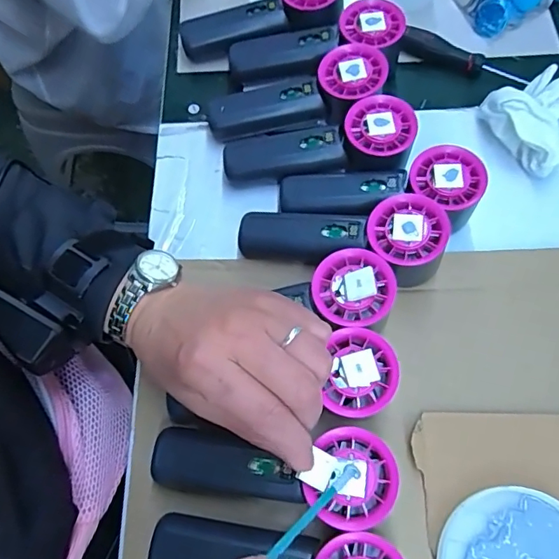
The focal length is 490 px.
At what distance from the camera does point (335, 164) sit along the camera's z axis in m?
0.40

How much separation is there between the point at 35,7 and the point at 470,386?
0.56m

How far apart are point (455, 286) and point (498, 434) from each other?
0.372ft

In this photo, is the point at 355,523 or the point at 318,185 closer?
the point at 355,523

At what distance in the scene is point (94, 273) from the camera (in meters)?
0.31

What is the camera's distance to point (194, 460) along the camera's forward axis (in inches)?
12.50

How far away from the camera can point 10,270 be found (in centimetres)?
32.8

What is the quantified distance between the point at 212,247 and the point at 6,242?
14.8 cm

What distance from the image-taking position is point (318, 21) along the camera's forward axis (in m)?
0.44

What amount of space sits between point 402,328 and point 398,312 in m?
0.01

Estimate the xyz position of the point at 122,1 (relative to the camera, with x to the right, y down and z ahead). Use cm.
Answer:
(-14.1, -25.1, 44.4)

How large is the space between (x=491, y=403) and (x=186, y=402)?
217 mm

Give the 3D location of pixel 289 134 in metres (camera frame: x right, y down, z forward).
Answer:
(0.008, -0.122, 0.412)

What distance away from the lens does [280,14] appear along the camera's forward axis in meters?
0.45

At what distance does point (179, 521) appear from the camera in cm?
31.2

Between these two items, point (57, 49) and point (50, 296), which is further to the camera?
point (57, 49)

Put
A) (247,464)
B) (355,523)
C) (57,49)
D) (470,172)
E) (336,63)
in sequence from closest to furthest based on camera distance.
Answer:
(355,523) < (247,464) < (470,172) < (336,63) < (57,49)

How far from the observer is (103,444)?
379 millimetres

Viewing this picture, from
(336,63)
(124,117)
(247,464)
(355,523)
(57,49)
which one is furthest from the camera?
(124,117)

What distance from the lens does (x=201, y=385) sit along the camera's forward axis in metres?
0.25

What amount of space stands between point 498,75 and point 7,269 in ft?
1.47

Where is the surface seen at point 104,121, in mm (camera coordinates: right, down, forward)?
(-264, -239, 748)

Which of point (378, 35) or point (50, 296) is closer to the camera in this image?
point (50, 296)
